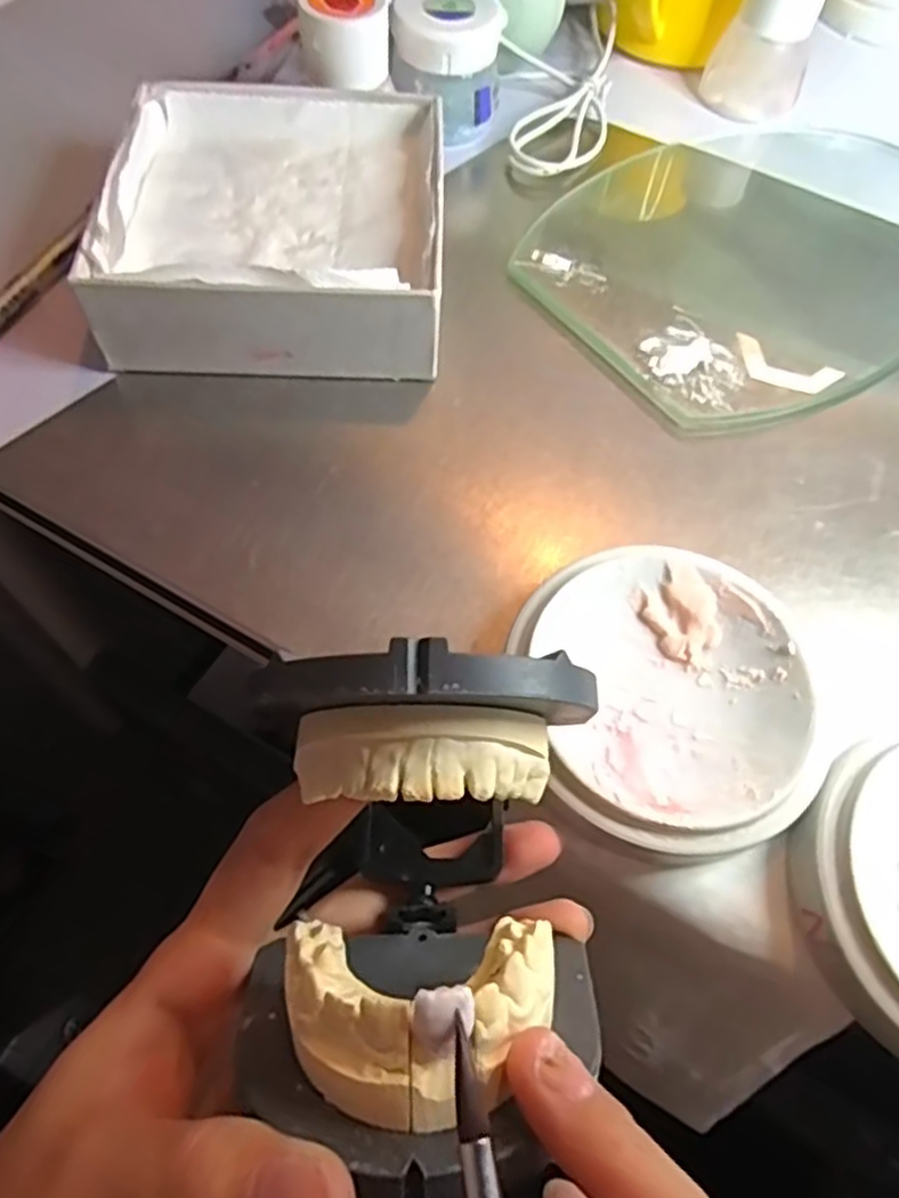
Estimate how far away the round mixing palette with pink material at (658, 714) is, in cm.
22.0
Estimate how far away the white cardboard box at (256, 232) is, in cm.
29.8
